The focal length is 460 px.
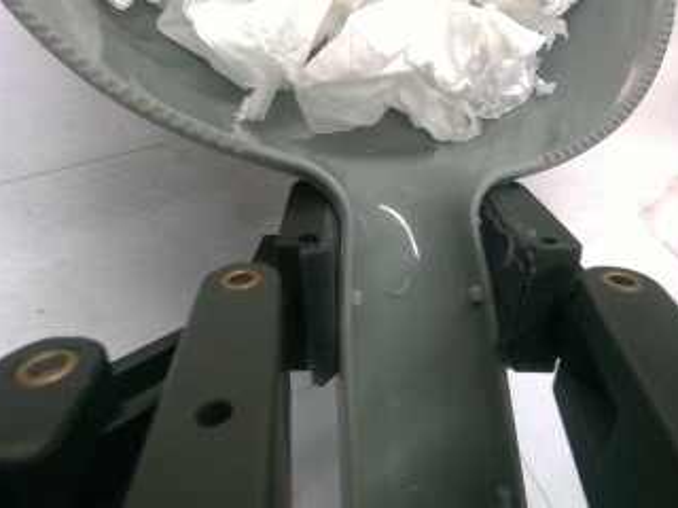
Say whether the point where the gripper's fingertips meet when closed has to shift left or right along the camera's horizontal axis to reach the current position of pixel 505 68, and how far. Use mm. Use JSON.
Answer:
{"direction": "right", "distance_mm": 28}

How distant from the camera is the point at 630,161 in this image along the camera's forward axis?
20.0 centimetres

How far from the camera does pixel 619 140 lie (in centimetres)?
20.5

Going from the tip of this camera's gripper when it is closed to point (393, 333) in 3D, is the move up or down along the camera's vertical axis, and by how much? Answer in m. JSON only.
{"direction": "down", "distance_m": 0.019}

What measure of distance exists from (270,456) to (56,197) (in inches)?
4.91

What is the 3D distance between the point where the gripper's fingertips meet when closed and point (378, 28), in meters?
0.050

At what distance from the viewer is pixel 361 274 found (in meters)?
0.088

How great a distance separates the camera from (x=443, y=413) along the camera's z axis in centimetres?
7.5

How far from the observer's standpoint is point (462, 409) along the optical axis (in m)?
0.075

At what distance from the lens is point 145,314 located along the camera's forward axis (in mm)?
131

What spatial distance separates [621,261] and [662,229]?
0.032 m

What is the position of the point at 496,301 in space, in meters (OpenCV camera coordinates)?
(0.029, 0.009, 0.083)

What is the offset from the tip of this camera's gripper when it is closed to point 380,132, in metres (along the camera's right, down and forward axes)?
(-0.003, -0.026, 0.007)

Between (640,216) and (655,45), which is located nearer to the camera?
(655,45)

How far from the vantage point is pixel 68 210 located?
0.458ft

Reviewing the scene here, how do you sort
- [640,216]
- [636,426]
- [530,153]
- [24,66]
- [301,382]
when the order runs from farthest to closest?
[640,216] → [24,66] → [301,382] → [530,153] → [636,426]

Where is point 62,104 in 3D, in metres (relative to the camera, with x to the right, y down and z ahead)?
(-0.088, -0.048, 0.153)

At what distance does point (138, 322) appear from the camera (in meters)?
0.130

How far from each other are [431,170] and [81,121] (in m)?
0.117

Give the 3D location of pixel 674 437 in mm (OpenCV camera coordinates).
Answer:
(36, 19, 46)

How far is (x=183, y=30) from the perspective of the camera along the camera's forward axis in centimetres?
10.7

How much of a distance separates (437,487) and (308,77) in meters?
0.090

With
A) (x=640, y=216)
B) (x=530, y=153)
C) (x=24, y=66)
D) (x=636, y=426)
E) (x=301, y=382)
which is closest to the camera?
(x=636, y=426)

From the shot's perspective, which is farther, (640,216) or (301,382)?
(640,216)

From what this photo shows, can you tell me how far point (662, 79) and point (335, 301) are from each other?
25.2 centimetres

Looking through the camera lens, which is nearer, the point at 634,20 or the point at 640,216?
the point at 634,20
